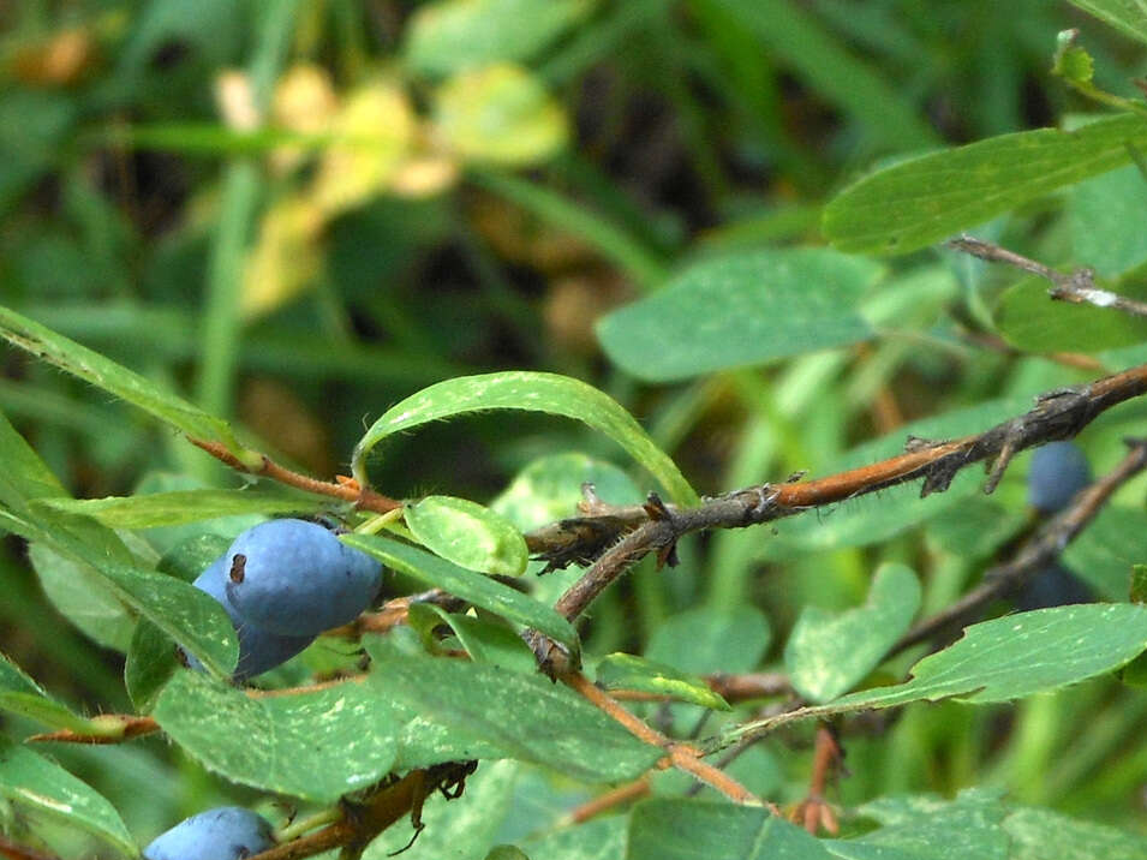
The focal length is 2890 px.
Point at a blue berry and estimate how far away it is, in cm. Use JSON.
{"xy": [293, 580], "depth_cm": 21.1}
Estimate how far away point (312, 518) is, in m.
0.216
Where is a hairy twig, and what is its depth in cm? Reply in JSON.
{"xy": [941, 459], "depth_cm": 22.0}
